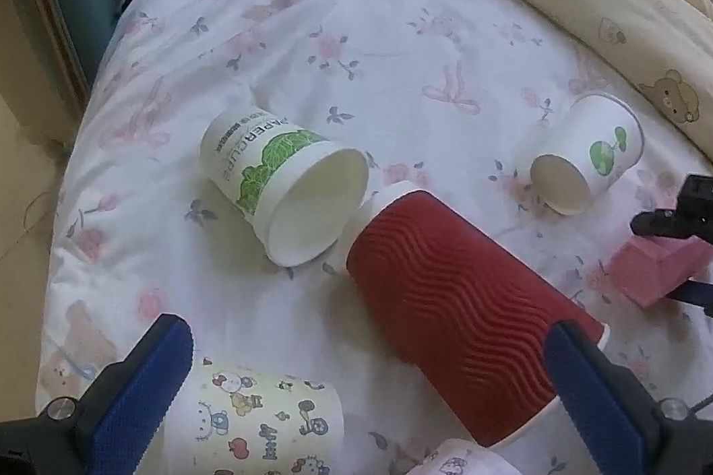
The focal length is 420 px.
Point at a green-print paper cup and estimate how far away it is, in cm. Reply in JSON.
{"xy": [283, 187], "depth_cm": 19.2}
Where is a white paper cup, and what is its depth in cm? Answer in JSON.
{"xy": [586, 164], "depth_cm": 24.7}
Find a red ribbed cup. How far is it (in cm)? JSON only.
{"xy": [451, 300], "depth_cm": 17.2}
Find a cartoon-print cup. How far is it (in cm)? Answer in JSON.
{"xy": [256, 432], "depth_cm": 13.5}
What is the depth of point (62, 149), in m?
0.781
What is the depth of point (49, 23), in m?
0.237
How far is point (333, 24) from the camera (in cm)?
34.5
